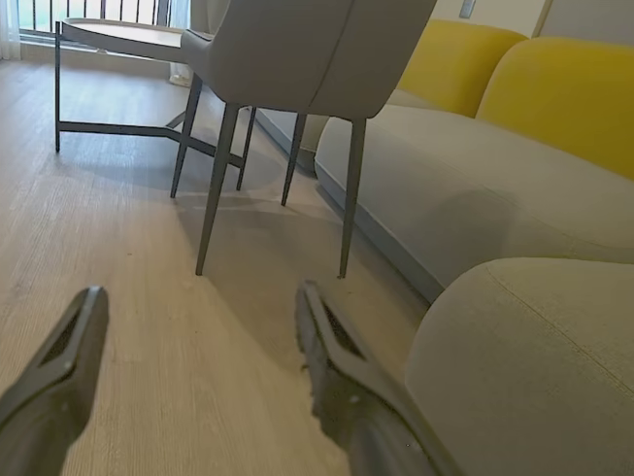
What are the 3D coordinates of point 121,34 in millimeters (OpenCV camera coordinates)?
(-593, -631, 1362)

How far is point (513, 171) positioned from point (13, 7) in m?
3.455

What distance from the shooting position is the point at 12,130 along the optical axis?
1.770 meters

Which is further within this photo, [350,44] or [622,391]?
[350,44]

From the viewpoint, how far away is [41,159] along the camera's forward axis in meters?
1.550

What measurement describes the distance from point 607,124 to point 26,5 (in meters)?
3.592

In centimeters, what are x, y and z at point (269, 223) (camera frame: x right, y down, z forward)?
(-15.0, -4.6, 147.8)

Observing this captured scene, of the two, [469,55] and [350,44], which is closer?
[350,44]

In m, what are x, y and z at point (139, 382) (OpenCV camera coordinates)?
(-0.304, 0.250, 0.777)

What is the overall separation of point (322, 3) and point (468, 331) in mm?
642

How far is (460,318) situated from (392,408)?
2.095ft

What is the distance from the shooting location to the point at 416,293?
4.222ft

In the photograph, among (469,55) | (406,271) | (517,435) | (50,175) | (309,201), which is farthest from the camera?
(469,55)

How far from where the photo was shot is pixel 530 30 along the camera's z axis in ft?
7.779

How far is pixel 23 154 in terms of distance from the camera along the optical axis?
154.8cm

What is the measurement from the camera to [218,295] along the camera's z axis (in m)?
1.072

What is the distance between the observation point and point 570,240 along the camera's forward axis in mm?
922

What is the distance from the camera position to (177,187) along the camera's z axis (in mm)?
1595

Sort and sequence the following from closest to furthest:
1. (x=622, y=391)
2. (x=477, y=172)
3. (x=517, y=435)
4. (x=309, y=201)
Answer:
(x=622, y=391)
(x=517, y=435)
(x=477, y=172)
(x=309, y=201)

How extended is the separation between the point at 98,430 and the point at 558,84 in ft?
5.818

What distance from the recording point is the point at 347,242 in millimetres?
1268

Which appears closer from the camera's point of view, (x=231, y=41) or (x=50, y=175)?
(x=231, y=41)
